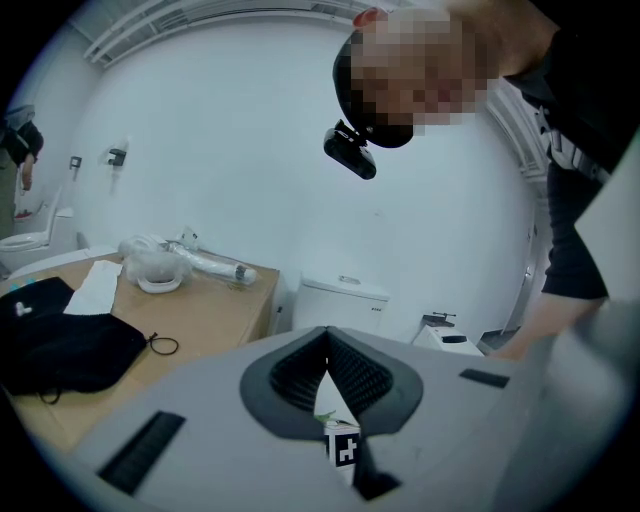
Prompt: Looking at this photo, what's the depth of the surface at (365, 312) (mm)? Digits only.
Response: 566

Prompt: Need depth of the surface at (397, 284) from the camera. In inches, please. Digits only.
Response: 31.8

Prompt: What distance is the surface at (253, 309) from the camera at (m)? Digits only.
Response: 0.367

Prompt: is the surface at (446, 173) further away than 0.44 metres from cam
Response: Yes

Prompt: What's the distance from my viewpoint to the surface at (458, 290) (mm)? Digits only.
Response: 910

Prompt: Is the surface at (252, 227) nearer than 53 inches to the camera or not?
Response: Yes

